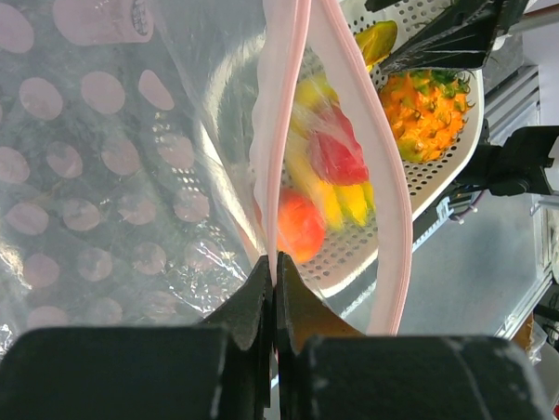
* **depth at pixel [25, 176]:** 26.9 cm
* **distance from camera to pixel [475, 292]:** 72.1 cm
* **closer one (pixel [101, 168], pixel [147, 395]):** pixel [147, 395]
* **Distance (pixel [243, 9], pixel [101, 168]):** 19.1 cm
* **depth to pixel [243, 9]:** 33.3 cm
